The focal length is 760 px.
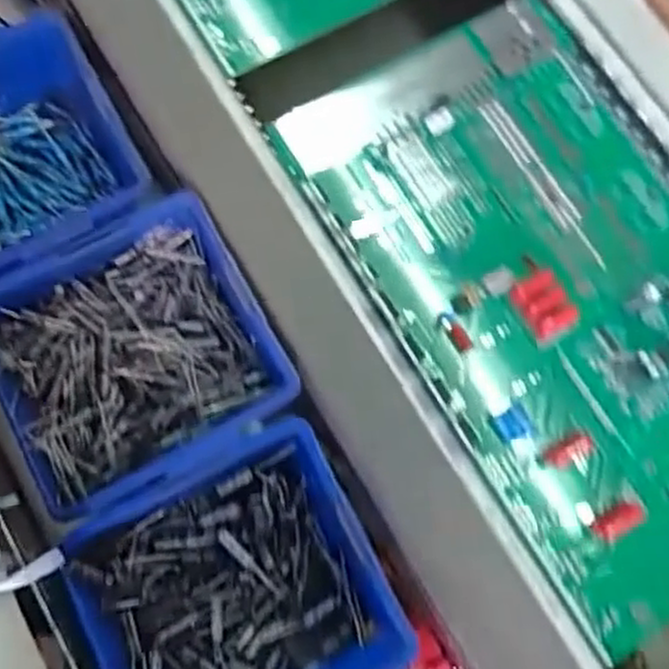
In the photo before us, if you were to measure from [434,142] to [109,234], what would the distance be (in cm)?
18.2

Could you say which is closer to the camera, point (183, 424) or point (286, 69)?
point (183, 424)

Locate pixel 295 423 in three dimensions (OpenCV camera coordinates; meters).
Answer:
(-0.019, 0.041, 0.360)

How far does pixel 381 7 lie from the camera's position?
0.436 metres

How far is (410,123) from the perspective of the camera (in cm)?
41.6

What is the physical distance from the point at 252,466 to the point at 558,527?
14.9cm

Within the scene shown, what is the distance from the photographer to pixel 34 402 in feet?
1.224

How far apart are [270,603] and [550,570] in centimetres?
13.2

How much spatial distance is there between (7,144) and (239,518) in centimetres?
24.9

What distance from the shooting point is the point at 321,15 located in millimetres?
427

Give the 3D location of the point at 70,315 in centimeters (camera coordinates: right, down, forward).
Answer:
(-13.4, -1.0, 37.7)

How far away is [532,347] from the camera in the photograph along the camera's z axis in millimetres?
395

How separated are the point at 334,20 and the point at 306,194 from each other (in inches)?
4.40

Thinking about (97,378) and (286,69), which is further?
(286,69)

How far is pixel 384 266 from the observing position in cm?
39.8

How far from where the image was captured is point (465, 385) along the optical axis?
39.0 cm

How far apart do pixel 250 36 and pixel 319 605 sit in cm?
30.6

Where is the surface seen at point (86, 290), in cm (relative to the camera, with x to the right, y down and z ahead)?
(-12.6, -2.2, 37.7)

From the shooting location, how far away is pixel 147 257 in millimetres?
385

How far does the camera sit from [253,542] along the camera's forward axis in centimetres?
38.1

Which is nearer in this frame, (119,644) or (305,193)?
(119,644)
